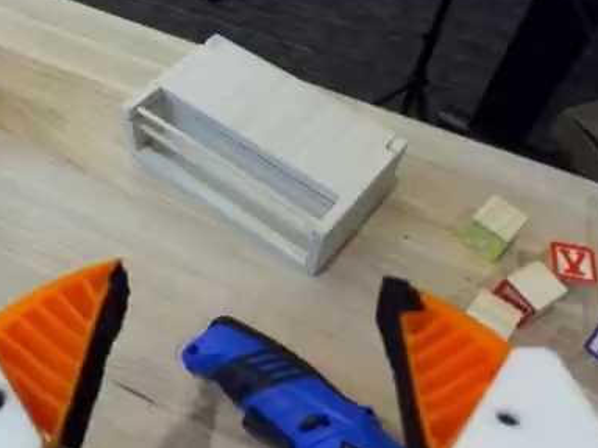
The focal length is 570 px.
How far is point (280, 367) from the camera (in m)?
0.338
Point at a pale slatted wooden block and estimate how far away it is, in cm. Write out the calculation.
Location: (264, 149)
Edges: (218, 211), (302, 82)
Size in pixels = sqrt((302 - 218)**2 + (211 - 82)**2) = 154 px
Physical size ~ 12.0 cm
Distance from the camera = focal length * physical size / size in pixels = 570 * 12.0 / 154 = 44.4 cm
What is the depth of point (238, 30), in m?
1.914
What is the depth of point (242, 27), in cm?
192.5
